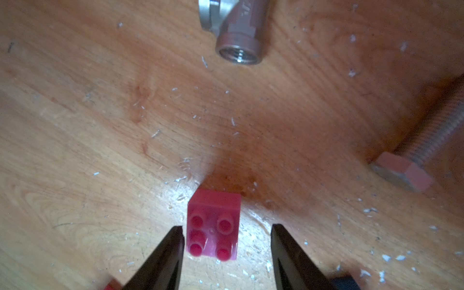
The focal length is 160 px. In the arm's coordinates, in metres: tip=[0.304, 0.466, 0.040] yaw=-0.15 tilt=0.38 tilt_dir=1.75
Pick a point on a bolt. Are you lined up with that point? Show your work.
Bolt: at (401, 173)
Spot straight below the gripper: (228, 234)
Gap right in the image: about 0.088 m
Gap up in the image: about 0.038 m
Image right, in the arm's axes = (cos(yaw), sin(yaw)) = (cos(-0.15), sin(-0.15)) = (0.989, -0.149)
Image up, in the arm's axes = (-sin(yaw), cos(yaw)) = (0.149, 0.989)
Move = gap right * image right + gap up * image up = 0.088 * (0.989, -0.149) + 0.038 * (0.149, 0.989) = (0.093, 0.024) m
New position = tip + move = (0.304, 0.466) + (0.093, 0.024) = (0.397, 0.490) m
Length of the move = sqrt(0.093^2 + 0.024^2) = 0.096 m
Lined up (within 0.02 m)? 0.096 >= 0.02, so no
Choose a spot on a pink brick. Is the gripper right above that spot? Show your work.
Pink brick: at (213, 225)
Spot straight below the gripper: (228, 234)
Gap right in the image: about -0.008 m
Gap up in the image: about 0.007 m
Image right, in the arm's axes = (cos(yaw), sin(yaw)) = (cos(-0.15), sin(-0.15)) = (0.989, -0.149)
Image up, in the arm's axes = (-sin(yaw), cos(yaw)) = (0.149, 0.989)
Move = gap right * image right + gap up * image up = -0.008 * (0.989, -0.149) + 0.007 * (0.149, 0.989) = (-0.007, 0.008) m
New position = tip + move = (0.304, 0.466) + (-0.007, 0.008) = (0.297, 0.474) m
Length of the move = sqrt((-0.007)^2 + 0.008^2) = 0.011 m
Lined up (within 0.02 m)? 0.011 < 0.02, so yes
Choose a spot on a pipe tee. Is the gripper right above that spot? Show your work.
Pipe tee: at (238, 32)
Spot straight below the gripper: (228, 234)
Gap right in the image: about 0.005 m
Gap up in the image: about 0.102 m
Image right, in the arm's axes = (cos(yaw), sin(yaw)) = (cos(-0.15), sin(-0.15)) = (0.989, -0.149)
Image up, in the arm's axes = (-sin(yaw), cos(yaw)) = (0.149, 0.989)
Move = gap right * image right + gap up * image up = 0.005 * (0.989, -0.149) + 0.102 * (0.149, 0.989) = (0.020, 0.100) m
New position = tip + move = (0.304, 0.466) + (0.020, 0.100) = (0.324, 0.566) m
Length of the move = sqrt(0.020^2 + 0.100^2) = 0.102 m
Lined up (within 0.02 m)? 0.102 >= 0.02, so no
